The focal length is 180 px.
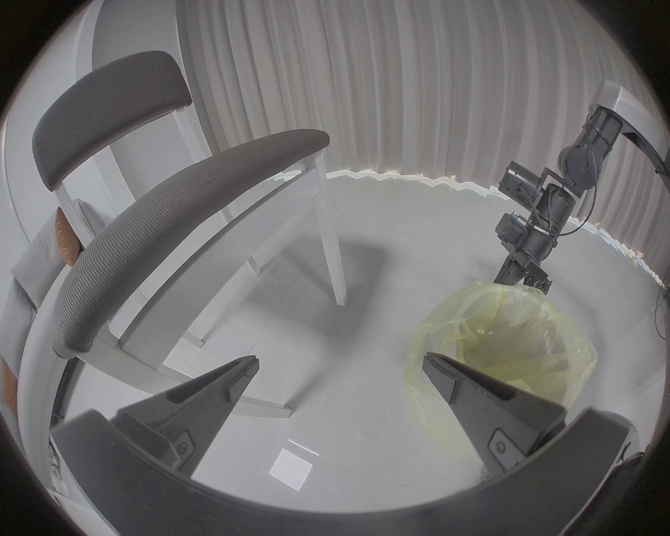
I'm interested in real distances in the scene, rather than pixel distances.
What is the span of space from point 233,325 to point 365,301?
0.435 meters

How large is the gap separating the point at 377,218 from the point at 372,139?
684 millimetres

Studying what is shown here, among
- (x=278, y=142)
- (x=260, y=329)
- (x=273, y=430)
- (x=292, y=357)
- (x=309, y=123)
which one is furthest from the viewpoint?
(x=309, y=123)

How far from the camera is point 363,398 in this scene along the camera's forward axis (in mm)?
358

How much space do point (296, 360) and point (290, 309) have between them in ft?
0.546

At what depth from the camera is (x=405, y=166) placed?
3.610 ft

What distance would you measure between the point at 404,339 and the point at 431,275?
25.3cm

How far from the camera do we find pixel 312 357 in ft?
1.448

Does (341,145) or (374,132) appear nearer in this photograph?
(374,132)

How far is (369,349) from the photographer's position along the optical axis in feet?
1.438

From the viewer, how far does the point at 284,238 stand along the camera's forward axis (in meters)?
0.831

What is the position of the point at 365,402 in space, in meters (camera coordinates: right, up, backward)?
(0.067, -0.305, -0.351)

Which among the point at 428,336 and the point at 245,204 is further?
the point at 245,204

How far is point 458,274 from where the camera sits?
55.6 cm

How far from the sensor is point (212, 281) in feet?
0.478

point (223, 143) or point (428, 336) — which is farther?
point (223, 143)

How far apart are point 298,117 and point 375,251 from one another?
1.249m

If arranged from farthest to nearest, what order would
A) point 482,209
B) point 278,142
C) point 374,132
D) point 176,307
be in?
1. point 374,132
2. point 482,209
3. point 278,142
4. point 176,307

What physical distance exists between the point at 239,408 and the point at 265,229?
0.835 feet

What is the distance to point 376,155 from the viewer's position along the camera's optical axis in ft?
3.679

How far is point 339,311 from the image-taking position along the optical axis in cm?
52.8

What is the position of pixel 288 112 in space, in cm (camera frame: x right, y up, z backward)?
(-37.6, 122.3, -111.8)

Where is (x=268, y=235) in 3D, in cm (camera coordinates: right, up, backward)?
(-7.9, 3.8, -20.3)
